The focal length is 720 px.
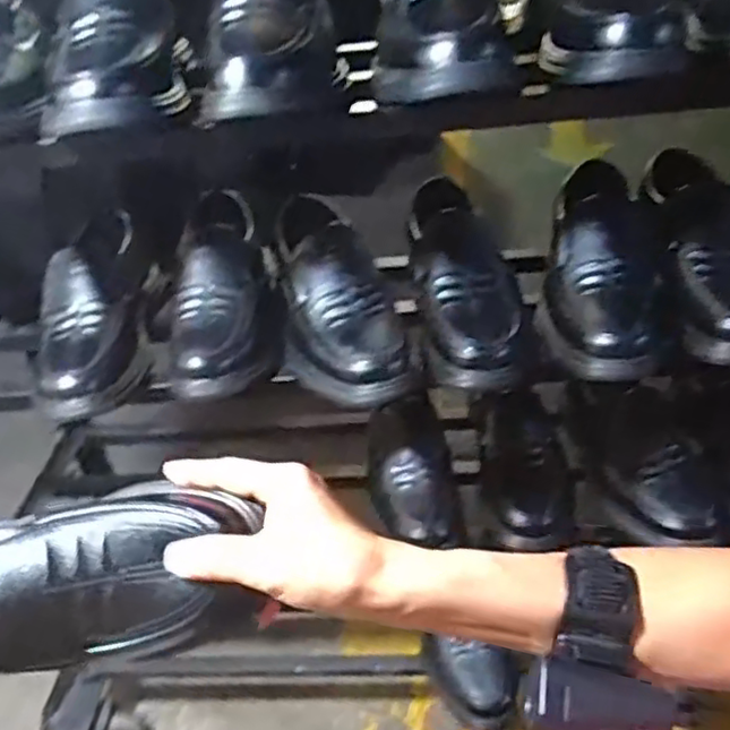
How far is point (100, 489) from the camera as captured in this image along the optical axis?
0.93 metres

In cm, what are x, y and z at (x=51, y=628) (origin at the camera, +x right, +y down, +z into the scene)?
(-16.2, 13.6, 37.3)

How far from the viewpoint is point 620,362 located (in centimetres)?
54.7

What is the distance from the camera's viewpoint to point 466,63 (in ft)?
1.42

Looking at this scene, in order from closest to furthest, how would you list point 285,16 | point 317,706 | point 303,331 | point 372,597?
1. point 372,597
2. point 285,16
3. point 303,331
4. point 317,706

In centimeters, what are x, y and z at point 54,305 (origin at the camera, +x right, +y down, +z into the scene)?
(-28.4, -5.5, 66.8)

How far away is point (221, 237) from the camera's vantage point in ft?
2.21

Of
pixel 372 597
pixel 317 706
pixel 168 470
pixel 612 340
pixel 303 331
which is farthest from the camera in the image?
pixel 317 706

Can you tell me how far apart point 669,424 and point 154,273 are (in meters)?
0.64

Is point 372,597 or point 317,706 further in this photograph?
point 317,706

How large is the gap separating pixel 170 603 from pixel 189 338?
27.2 cm

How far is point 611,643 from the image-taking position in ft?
1.17

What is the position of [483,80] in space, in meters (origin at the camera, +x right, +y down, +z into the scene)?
(0.072, -0.172, 0.438)

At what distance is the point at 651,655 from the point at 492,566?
9.1 centimetres

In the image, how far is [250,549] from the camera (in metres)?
0.36

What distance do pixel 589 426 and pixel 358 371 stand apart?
46.9cm

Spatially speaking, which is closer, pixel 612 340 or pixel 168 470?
pixel 168 470

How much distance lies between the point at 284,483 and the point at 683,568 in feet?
0.69

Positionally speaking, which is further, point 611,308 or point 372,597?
point 611,308

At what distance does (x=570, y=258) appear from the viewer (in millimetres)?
623

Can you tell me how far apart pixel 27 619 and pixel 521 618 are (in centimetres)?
25.0

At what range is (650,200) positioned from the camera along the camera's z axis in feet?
2.16

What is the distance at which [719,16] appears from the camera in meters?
0.48
